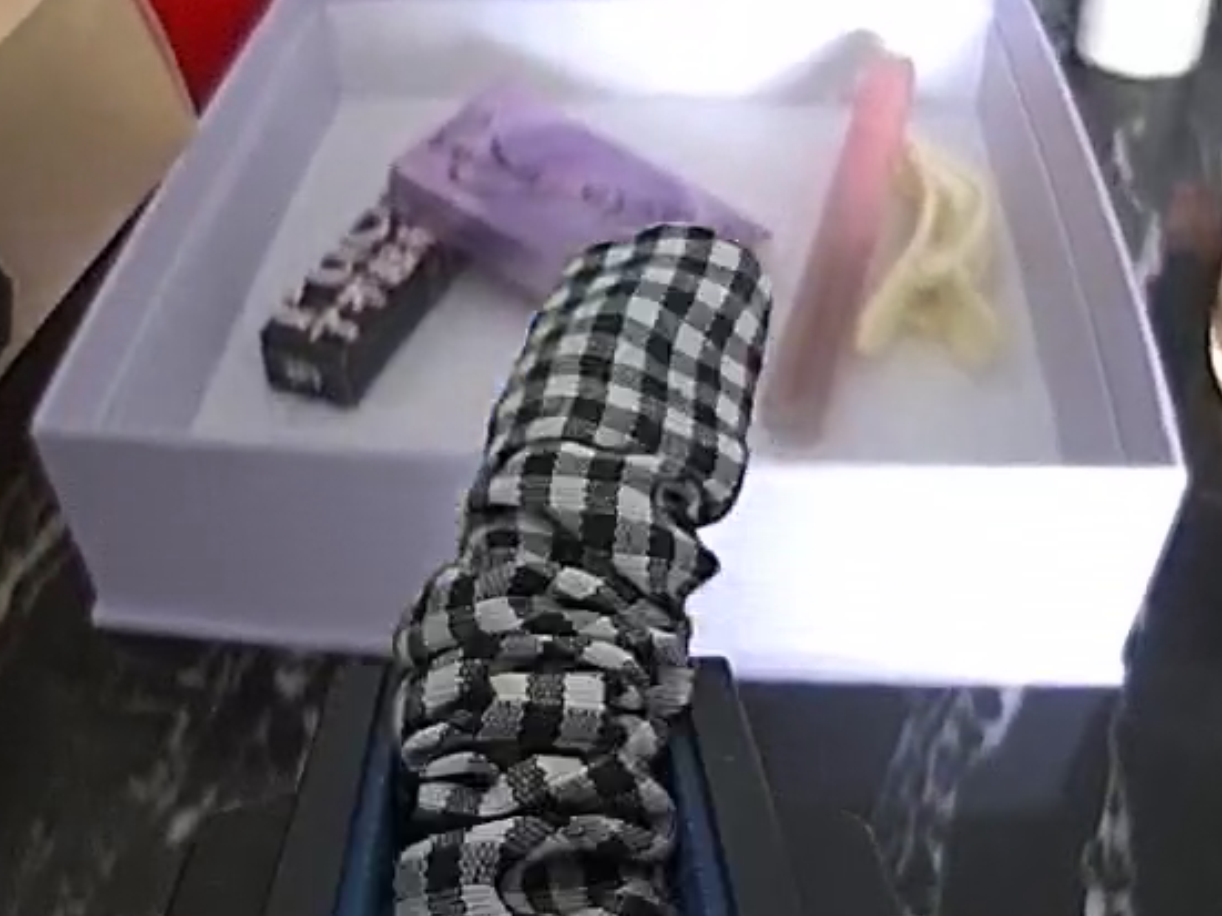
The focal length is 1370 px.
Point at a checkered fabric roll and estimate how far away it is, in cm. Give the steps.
Position in the image: (542, 657)
Edge pixels: (402, 687), (678, 718)
Size in the image = sqrt((678 - 402)^2 + (718 - 687)^2) = 278 px
Physical size ≈ 2.3 cm
Distance from the camera = focal length * physical size / size in the image = 1370 * 2.3 / 278 = 11.3 cm
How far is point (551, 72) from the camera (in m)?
0.435
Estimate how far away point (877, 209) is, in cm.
34.6
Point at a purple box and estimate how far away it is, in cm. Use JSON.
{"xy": [517, 187], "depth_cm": 34.9}
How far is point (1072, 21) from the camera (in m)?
0.476
